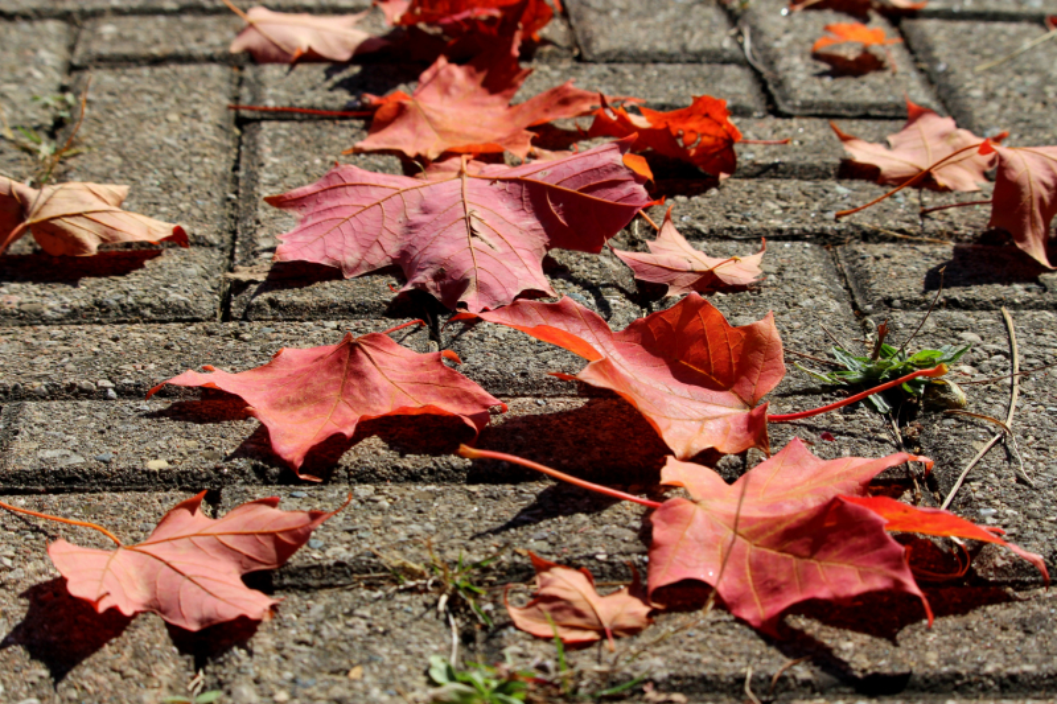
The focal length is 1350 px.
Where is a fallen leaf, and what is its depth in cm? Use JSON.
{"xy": [464, 223], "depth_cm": 53.8}
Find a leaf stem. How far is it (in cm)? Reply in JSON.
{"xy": [551, 472], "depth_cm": 43.5}
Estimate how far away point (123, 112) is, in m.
0.668
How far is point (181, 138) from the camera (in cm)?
64.9
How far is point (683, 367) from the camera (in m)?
0.479
